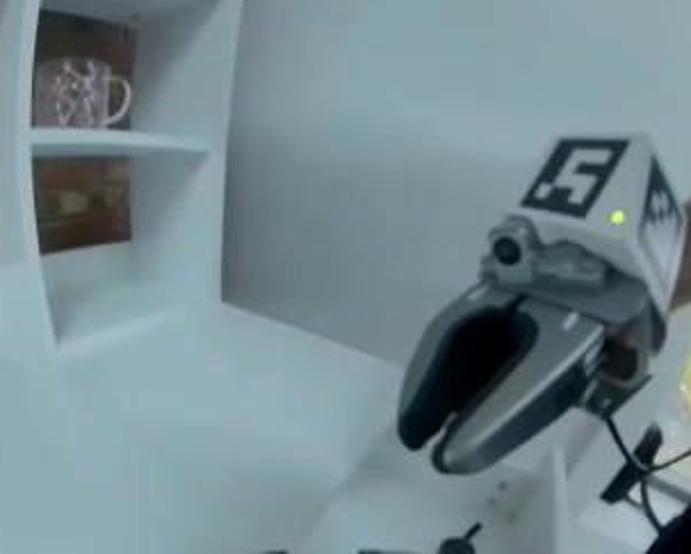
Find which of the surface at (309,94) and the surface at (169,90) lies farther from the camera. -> surface at (309,94)
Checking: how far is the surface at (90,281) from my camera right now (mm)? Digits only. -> 527
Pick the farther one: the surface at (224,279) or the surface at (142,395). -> surface at (224,279)
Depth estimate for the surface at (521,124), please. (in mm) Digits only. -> 622
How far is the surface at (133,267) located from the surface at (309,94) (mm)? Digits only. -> 529
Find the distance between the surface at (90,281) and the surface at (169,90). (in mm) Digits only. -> 347
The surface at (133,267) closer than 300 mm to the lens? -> nope
